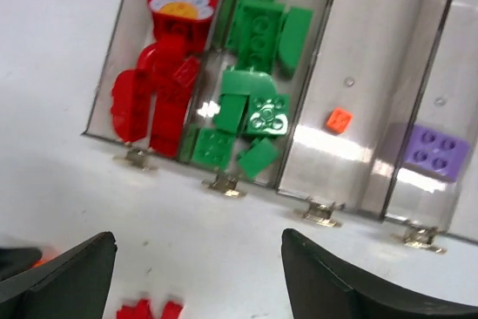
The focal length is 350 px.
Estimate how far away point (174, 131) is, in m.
0.297
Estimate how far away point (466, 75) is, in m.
0.290
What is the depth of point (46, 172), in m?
0.346
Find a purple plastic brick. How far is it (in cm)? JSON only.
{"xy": [437, 152], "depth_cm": 27.4}
